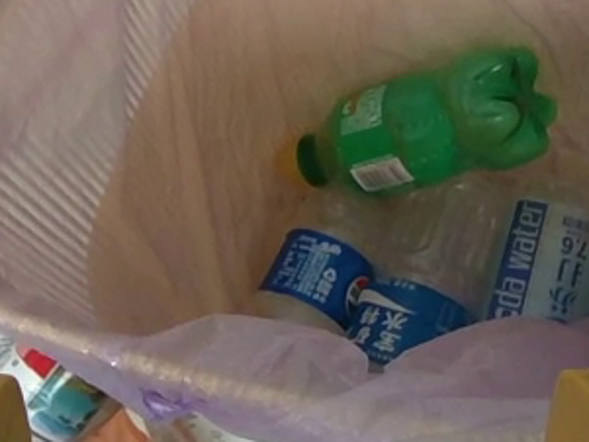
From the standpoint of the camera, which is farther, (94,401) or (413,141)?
(94,401)

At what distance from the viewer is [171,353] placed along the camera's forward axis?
0.166 meters

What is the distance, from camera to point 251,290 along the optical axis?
446 mm

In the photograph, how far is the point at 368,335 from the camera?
16.03 inches

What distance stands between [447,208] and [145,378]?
0.929 feet

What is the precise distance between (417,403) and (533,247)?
0.272 metres

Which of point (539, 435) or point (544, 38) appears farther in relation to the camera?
point (544, 38)

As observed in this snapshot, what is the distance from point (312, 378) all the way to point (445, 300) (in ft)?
0.861

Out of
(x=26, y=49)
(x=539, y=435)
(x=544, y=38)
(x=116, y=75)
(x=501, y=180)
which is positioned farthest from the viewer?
(x=501, y=180)

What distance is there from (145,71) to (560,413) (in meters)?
0.265

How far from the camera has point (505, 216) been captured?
417mm

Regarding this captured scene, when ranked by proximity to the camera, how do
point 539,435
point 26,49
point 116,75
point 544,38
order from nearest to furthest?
point 539,435 < point 26,49 < point 116,75 < point 544,38

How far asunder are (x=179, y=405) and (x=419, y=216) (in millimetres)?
276

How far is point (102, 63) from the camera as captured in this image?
299 mm

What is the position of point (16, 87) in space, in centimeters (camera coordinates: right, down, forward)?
(-9.3, -4.5, 25.4)

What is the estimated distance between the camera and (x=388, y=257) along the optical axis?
430 mm

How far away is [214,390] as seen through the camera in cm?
15.8

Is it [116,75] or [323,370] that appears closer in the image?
[323,370]

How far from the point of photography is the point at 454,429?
0.467ft

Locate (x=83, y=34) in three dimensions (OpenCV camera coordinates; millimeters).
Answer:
(-80, -71, 286)

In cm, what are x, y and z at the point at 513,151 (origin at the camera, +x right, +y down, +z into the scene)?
(10.5, -3.4, 36.9)

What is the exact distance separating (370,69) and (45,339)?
11.32 inches

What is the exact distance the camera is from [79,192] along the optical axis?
0.288 metres
